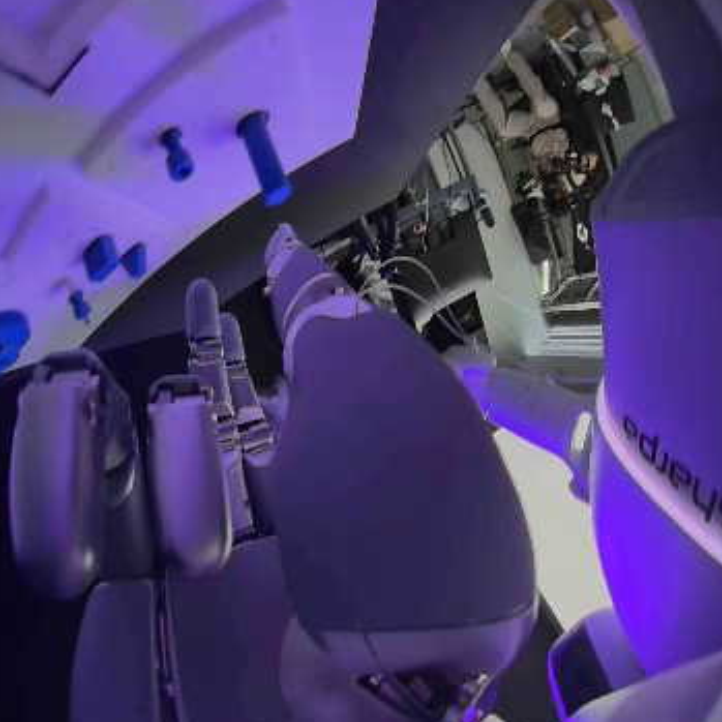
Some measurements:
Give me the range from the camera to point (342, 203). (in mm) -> The depth is 445 millimeters.
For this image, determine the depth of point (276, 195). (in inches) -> The camera is 5.3 inches from point (276, 195).
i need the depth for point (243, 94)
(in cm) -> The depth is 10.8 centimeters.
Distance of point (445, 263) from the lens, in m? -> Maybe 1.431 meters.
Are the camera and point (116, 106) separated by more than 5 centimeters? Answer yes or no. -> Yes.
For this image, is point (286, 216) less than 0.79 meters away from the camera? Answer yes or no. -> Yes.
